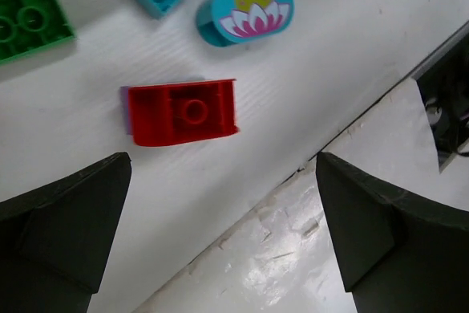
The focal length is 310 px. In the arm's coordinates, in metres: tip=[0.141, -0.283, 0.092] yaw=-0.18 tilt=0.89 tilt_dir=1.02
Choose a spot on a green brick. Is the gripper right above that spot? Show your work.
Green brick: at (21, 22)
Going straight down, the gripper lands at: (176, 138)
Offset right in the image ≈ -0.089 m
Offset up in the image ≈ 0.069 m
Image right, in the arm's axes = (cos(yaw), sin(yaw)) = (cos(-0.18), sin(-0.18)) = (0.984, -0.179)
Image up, in the arm's axes = (-sin(yaw), cos(yaw)) = (0.179, 0.984)
Move = offset right · image right + offset up · image up = -0.089 · (0.984, -0.179) + 0.069 · (0.179, 0.984) = (-0.075, 0.084) m
New position = tip + move = (0.141, -0.283) + (-0.075, 0.084) = (0.066, -0.199) m
Length of the move = √((-0.075)² + 0.084²) = 0.113 m
Lined up (within 0.02 m)? 0.113 ≥ 0.02, so no
